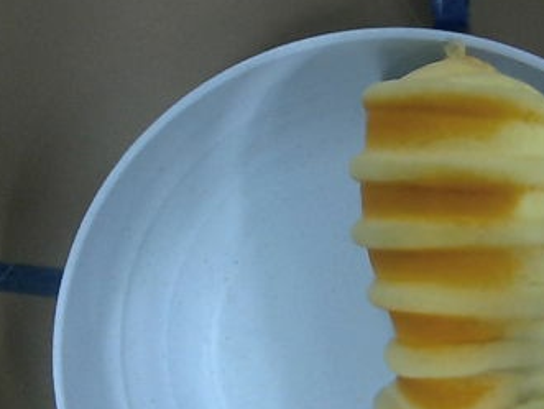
What's the distance between the spot at (484, 137) and the spot at (114, 291)? Measure in millimetres. Roughly 123 millimeters in a straight line.
How far back from the spot at (418, 248) is the spot at (158, 197) along the optical axis? Measure in millimetres. 48 millimeters, approximately.
Guess how far the spot at (201, 59) is from the lens. Measure in millimetres. Maybe 242 millimeters.
What's the distance from my viewpoint to the spot at (484, 137)? Measure in millimetres. 188 millimeters or so.
Compare the depth of the spot at (439, 214) and the spot at (33, 61); which is closer to the camera? The spot at (439, 214), by the look of it.
Looking at this photo, what's the depth of the spot at (114, 291)? Measure in millimetres. The spot at (114, 291) sits about 241 millimeters away.
